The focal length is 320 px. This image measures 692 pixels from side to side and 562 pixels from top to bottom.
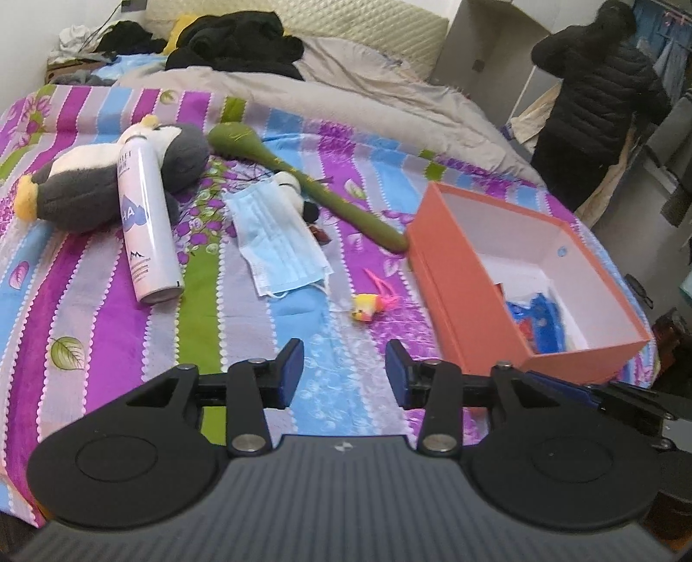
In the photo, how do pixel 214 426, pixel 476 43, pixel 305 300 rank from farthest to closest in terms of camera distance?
1. pixel 476 43
2. pixel 305 300
3. pixel 214 426

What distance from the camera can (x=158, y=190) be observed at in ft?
1.134

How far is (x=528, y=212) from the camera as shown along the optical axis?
540 mm

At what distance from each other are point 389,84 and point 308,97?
466 mm

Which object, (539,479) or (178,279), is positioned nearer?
(539,479)

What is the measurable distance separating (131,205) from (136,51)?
1573 mm

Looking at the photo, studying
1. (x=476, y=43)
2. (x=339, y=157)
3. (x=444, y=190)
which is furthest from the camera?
(x=476, y=43)

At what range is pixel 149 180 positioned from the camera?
33.7 cm

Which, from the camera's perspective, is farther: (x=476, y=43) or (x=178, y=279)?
(x=476, y=43)

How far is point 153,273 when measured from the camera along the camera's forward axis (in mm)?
309

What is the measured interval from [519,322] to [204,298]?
0.448 metres

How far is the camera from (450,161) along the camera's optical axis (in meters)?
0.818

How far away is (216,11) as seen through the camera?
4.128ft

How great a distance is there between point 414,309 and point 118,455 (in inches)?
16.14

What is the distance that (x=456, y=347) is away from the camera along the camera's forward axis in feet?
1.186

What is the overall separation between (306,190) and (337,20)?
1568 millimetres

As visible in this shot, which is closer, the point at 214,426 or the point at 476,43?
the point at 214,426

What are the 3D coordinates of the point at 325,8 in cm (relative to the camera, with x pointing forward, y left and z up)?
(137.8, 11.0, 149.5)

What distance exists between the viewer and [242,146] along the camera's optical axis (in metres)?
0.575

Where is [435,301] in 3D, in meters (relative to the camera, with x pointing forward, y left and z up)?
(0.416, -0.119, -0.038)

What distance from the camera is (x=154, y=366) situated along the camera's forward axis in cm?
27.4

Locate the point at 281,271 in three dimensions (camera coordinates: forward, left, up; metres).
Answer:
(0.409, 0.081, 0.001)

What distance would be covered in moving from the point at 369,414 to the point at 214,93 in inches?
27.34
